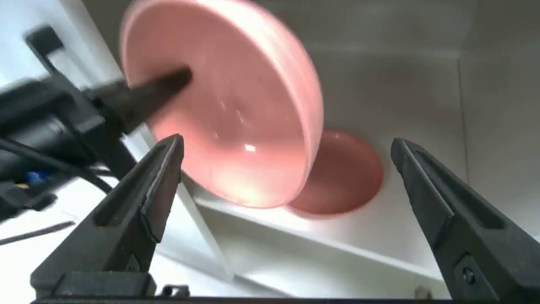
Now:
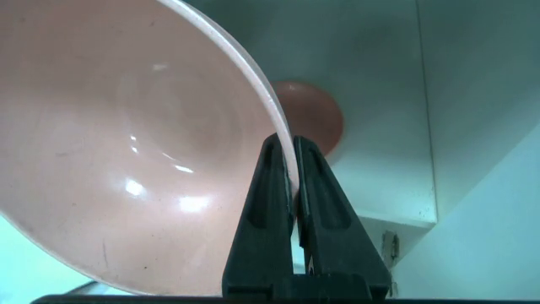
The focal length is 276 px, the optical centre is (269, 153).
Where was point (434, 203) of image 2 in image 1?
hidden
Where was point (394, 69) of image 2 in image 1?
[435, 127]
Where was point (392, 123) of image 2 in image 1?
hidden
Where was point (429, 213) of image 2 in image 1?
hidden
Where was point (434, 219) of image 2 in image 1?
hidden
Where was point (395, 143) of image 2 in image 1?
hidden
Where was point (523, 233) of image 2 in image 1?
out of view
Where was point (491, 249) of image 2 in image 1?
out of view
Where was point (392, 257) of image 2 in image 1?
out of view
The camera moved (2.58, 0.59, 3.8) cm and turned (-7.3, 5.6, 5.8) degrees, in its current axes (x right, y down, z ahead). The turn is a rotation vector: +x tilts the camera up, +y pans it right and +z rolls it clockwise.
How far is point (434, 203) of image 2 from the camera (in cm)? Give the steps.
Same point in image 1: hidden, so can't triangulate
Depth by eye ~ 31.2 cm
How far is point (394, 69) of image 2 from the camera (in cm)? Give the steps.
Same point in image 1: (435, 127)
Lens distortion: small
Corrected for the turn = (435, 127) rotated by (7.3, -5.6, -5.8) degrees = (399, 78)
Shift in y = 78 - 69 = 9 px, too small to triangulate
Depth by eye ~ 47.4 cm
